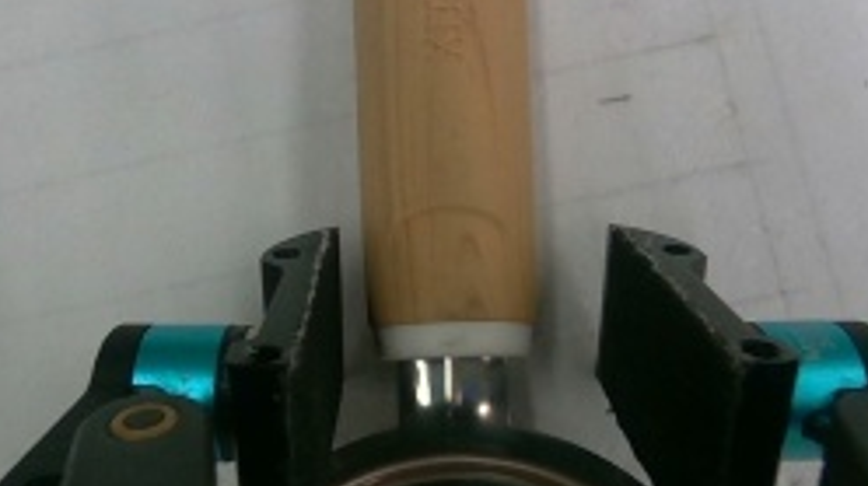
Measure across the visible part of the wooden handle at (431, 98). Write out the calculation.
True size ≈ 2.3 cm
Edges: (357, 102), (529, 95)
Size in the image = √((529 - 357)² + (102 - 95)²) = 172 px
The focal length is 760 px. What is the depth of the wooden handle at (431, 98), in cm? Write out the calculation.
Distance = focal length × true size / size in the image = 760 × 2.3 / 172 = 10.2 cm
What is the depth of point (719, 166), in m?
0.11
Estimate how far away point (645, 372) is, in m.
0.08
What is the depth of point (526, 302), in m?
0.09
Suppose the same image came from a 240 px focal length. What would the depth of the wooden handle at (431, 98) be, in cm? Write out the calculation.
Distance = focal length × true size / size in the image = 240 × 2.3 / 172 = 3.2 cm
